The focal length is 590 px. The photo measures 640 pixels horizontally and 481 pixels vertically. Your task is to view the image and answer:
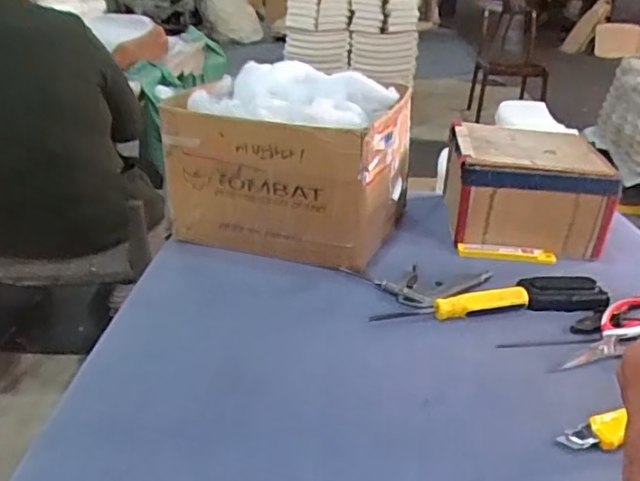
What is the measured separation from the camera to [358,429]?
543 millimetres

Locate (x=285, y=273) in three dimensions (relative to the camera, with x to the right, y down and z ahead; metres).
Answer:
(-0.047, 0.045, 0.796)

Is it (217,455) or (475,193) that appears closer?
(217,455)

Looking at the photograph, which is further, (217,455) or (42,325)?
(42,325)

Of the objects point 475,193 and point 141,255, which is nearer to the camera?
point 475,193

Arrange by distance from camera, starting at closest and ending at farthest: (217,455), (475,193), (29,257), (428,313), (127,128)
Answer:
(217,455) < (428,313) < (475,193) < (29,257) < (127,128)

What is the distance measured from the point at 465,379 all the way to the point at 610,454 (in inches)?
5.78

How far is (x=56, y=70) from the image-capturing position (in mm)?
1315

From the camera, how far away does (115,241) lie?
4.836 feet

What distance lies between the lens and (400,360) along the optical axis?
2.054 ft

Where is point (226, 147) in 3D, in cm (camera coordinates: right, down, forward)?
(-12.1, -12.0, 75.9)

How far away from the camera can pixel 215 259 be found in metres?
0.830

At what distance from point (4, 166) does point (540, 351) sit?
1166mm

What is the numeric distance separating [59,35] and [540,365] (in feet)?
4.037

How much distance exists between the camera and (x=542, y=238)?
84.0 cm

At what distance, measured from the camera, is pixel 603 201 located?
2.607 ft

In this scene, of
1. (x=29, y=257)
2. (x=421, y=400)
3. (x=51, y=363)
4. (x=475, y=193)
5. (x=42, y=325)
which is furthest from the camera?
(x=42, y=325)

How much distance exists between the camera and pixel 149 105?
1993 millimetres

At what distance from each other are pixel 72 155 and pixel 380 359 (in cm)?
100.8

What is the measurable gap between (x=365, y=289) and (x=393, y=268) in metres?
0.063

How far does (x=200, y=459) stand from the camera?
512 mm

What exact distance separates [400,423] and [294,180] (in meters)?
0.329

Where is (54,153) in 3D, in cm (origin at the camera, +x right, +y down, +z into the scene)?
(-59.4, -19.5, 131.4)
